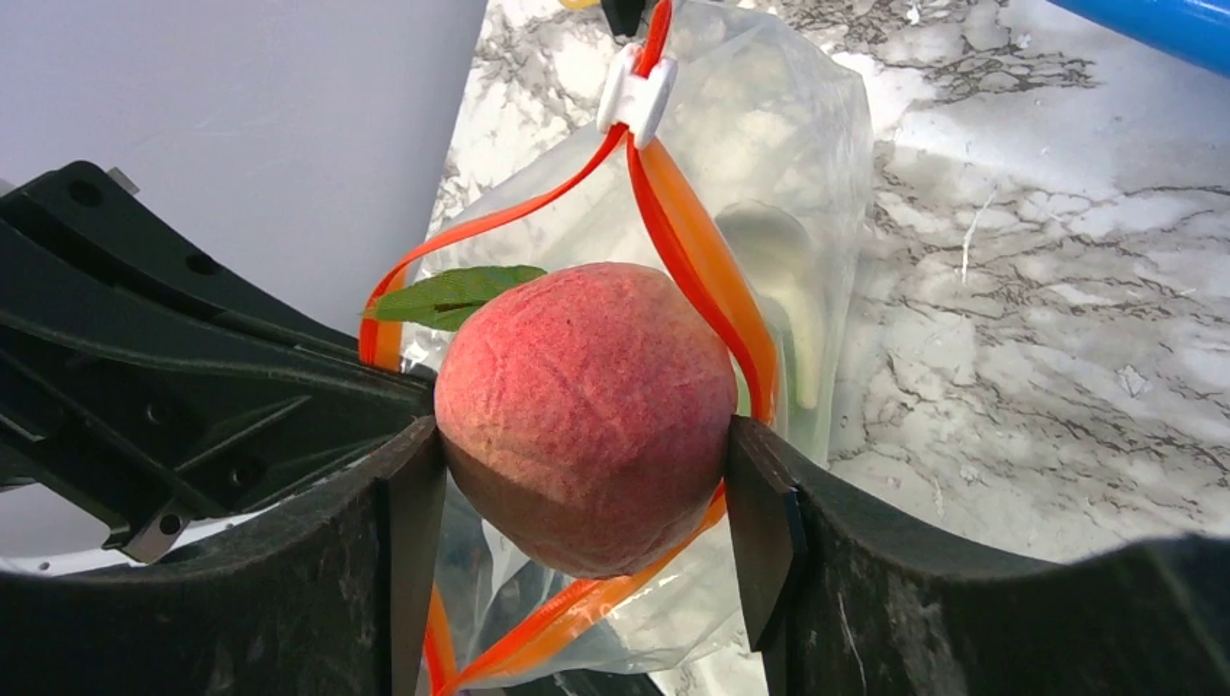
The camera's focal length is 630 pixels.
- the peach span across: 6.3 cm
